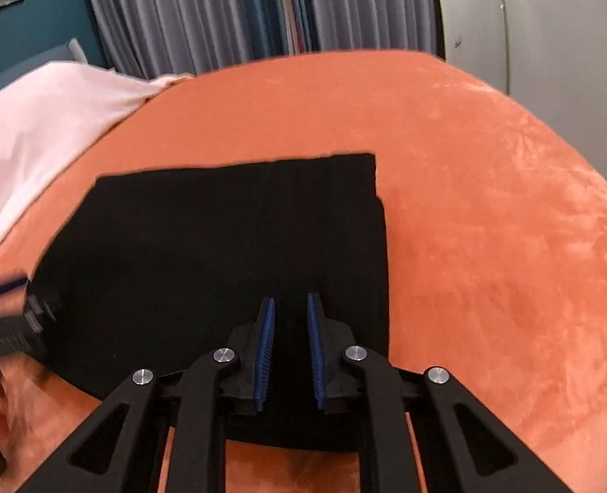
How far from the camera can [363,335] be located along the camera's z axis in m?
0.113

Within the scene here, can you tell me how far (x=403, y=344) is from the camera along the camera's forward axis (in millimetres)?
132

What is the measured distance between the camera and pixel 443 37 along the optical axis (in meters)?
1.116

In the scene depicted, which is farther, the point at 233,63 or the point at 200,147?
the point at 233,63

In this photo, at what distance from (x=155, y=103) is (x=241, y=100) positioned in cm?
50.6

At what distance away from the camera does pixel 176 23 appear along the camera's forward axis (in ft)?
3.821

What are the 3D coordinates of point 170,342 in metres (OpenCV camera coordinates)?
(-0.069, 0.051, 0.122)

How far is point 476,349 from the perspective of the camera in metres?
0.119

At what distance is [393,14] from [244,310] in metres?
1.754

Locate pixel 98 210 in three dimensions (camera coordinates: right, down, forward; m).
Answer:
(-0.194, -0.032, 0.200)

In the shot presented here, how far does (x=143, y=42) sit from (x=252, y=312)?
2144mm

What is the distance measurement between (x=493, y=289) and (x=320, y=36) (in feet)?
5.418

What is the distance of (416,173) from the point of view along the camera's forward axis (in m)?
0.236

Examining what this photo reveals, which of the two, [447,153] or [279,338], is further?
[447,153]

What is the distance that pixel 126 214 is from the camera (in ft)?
0.617

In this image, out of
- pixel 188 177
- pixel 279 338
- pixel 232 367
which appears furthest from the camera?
pixel 188 177

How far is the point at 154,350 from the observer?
4.70 inches
